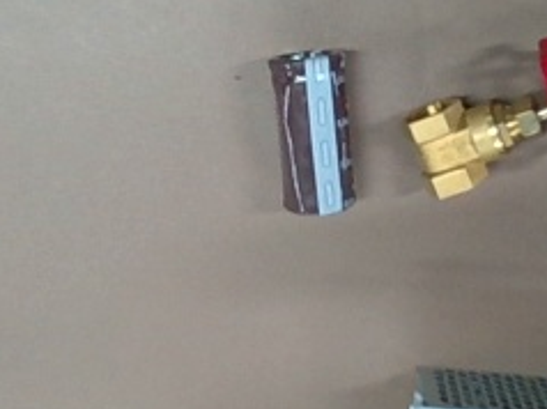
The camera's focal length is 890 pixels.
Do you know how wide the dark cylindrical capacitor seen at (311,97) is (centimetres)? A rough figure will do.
3 centimeters
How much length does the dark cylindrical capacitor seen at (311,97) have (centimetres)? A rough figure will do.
6 centimeters
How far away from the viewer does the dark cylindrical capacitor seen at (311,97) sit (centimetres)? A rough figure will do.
34 centimeters
